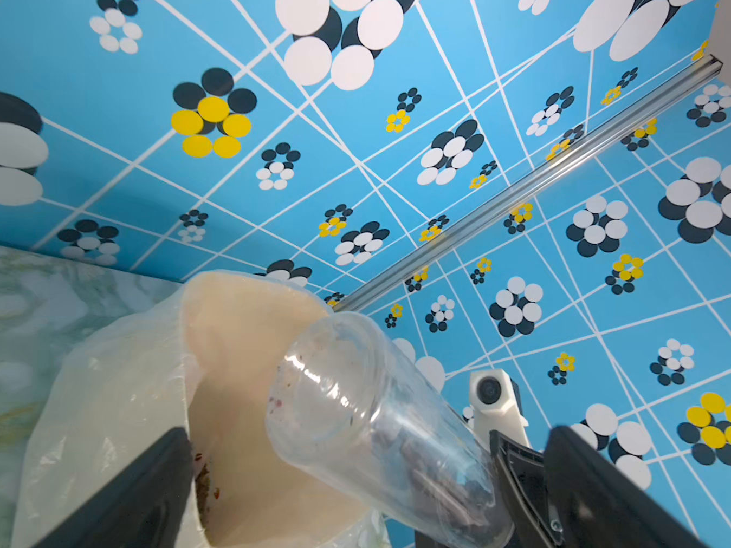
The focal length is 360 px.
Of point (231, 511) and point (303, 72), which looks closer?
point (303, 72)

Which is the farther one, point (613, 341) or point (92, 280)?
point (613, 341)

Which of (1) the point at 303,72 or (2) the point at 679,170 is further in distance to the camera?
(2) the point at 679,170

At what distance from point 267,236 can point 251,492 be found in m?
0.362

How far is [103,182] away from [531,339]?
74.5 centimetres

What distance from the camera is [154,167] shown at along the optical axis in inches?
17.47

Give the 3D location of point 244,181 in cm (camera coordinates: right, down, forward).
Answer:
(-17.4, -12.9, 51.6)

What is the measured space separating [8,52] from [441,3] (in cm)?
42.4

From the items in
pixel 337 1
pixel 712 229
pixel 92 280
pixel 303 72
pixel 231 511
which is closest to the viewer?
pixel 337 1

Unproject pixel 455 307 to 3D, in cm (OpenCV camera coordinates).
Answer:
(20.1, 6.5, 82.2)

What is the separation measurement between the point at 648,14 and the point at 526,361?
57.1 centimetres

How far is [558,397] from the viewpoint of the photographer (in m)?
0.691

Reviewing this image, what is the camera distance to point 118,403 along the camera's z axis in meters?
0.239

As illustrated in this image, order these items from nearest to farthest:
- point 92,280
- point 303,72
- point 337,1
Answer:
1. point 337,1
2. point 303,72
3. point 92,280

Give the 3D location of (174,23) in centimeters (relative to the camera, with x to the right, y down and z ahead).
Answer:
(-18.0, -22.1, 32.1)

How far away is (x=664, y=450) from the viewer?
60.2cm

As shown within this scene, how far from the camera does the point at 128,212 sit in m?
0.489

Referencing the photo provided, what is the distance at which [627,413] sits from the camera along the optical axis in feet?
2.079

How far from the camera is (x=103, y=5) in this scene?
0.959 feet

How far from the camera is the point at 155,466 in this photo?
0.085 m

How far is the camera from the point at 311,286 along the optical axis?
2.798 feet

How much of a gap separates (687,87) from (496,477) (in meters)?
0.789

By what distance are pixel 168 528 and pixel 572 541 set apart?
3.71 inches
